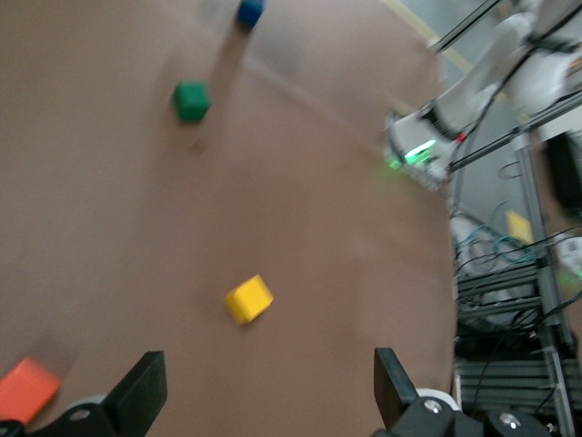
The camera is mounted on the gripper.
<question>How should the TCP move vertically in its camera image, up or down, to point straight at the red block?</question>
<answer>down</answer>
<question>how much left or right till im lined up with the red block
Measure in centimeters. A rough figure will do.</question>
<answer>28 left</answer>
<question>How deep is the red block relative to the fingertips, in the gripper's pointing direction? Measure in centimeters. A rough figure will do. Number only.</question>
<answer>21</answer>
